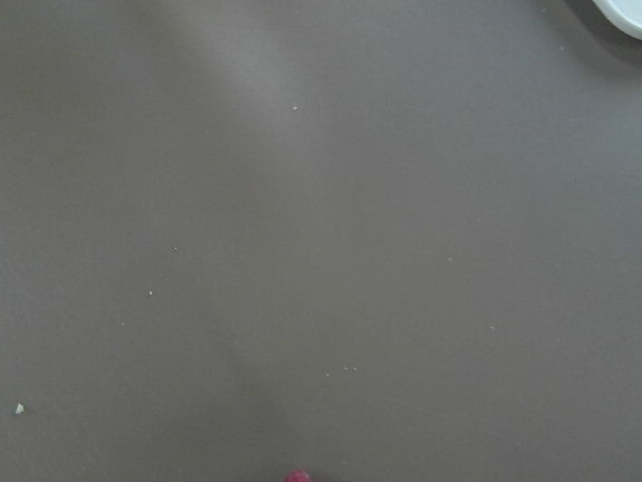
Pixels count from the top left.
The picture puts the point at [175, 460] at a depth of 238 millimetres.
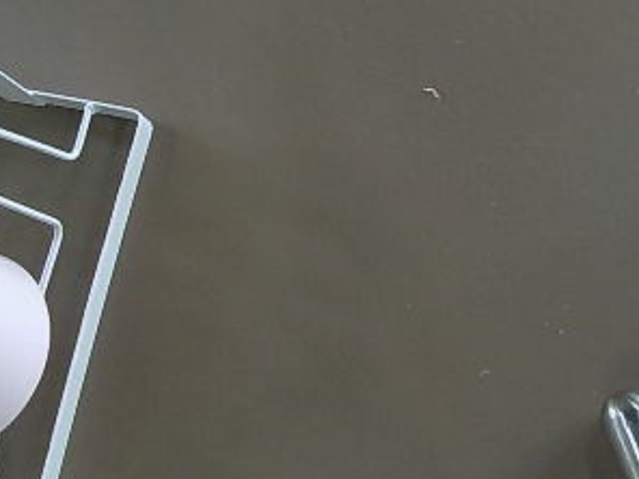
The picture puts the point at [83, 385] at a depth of 442 millimetres.
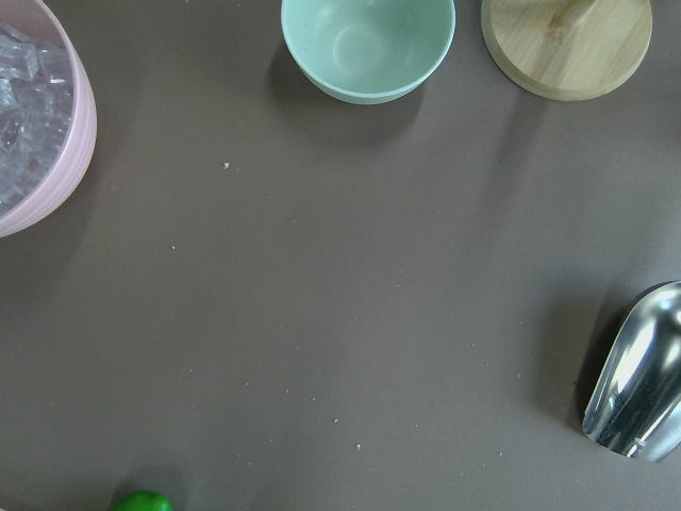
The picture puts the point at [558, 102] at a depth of 431 millimetres.
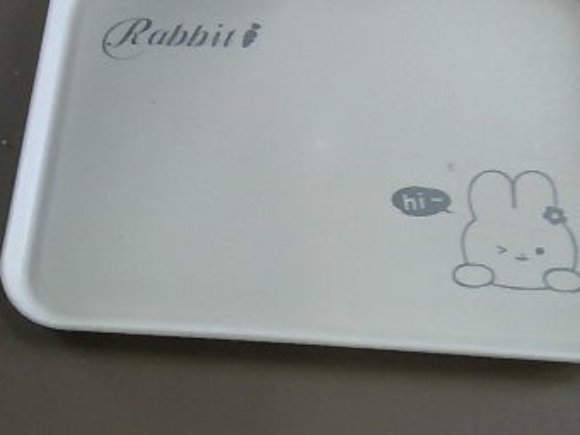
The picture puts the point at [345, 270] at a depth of 384 millimetres.
